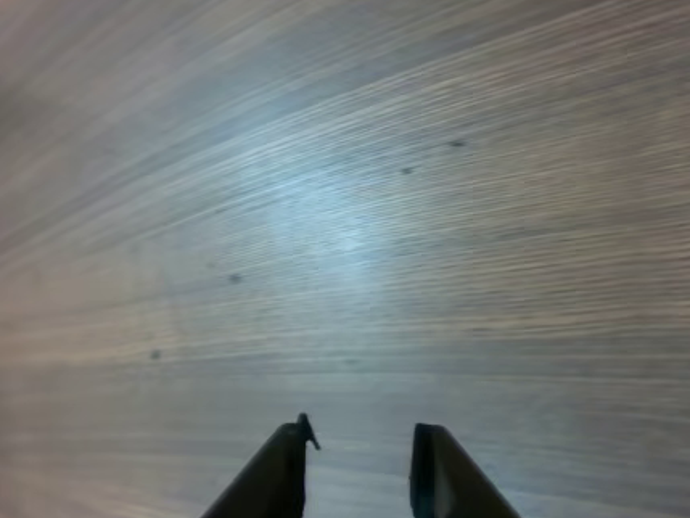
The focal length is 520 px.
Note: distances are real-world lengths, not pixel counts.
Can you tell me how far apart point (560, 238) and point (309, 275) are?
15.8 centimetres

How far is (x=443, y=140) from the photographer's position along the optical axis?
278 mm

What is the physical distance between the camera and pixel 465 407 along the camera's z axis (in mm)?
286

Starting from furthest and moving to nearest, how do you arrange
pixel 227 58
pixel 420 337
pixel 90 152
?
1. pixel 90 152
2. pixel 227 58
3. pixel 420 337

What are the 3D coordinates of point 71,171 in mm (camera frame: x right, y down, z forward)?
(-251, -81, 486)

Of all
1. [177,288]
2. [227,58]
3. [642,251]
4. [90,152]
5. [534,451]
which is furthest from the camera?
[90,152]

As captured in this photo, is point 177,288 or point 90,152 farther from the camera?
point 90,152

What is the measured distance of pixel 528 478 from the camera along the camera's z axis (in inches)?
10.60

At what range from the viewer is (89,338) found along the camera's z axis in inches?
19.61

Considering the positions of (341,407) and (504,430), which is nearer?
(504,430)

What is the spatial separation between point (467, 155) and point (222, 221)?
189 mm

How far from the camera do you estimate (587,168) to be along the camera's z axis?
23.8cm

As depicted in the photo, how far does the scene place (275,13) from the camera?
0.33 m

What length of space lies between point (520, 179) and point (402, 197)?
0.07m

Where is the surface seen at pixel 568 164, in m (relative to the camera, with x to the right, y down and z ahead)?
(0.106, -0.045, 0.243)

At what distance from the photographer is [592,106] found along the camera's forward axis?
0.770 feet

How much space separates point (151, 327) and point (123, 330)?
0.04m

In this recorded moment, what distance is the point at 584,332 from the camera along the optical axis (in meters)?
0.25

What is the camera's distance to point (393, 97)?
292mm

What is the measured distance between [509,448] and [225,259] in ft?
0.75

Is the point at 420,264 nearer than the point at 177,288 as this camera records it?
Yes

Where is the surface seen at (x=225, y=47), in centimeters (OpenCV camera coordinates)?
(-8.2, -14.6, 36.1)

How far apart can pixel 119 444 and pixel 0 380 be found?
0.23 meters
